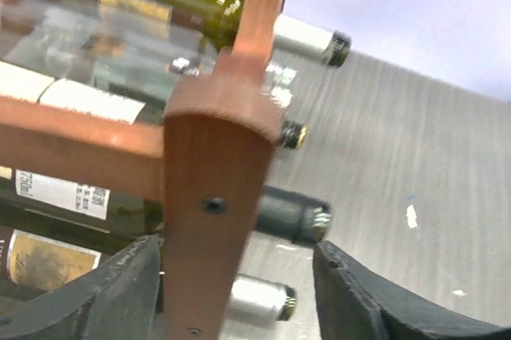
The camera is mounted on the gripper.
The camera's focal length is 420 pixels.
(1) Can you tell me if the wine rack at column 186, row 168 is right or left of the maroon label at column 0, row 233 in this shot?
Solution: right
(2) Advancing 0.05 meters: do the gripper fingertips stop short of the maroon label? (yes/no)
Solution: yes
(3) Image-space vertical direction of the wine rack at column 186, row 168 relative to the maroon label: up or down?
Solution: up
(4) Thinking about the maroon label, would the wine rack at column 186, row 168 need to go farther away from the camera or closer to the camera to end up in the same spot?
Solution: farther
